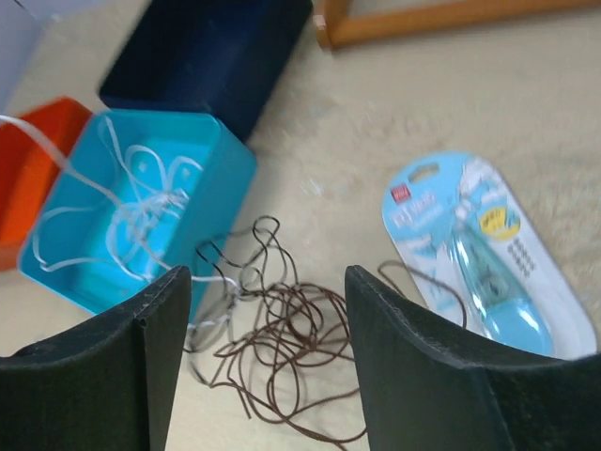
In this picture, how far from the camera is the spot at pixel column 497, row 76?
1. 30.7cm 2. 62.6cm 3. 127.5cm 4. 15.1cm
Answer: 1.
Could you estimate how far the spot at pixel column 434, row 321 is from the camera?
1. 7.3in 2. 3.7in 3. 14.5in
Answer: 2.
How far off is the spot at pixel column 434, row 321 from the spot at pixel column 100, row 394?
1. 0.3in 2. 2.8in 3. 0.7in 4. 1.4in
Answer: 2.
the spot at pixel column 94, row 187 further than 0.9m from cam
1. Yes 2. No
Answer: 2.
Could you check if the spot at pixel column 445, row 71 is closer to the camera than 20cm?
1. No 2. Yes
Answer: 1.
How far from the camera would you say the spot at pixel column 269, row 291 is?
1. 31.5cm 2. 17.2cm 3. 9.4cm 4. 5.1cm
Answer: 1.
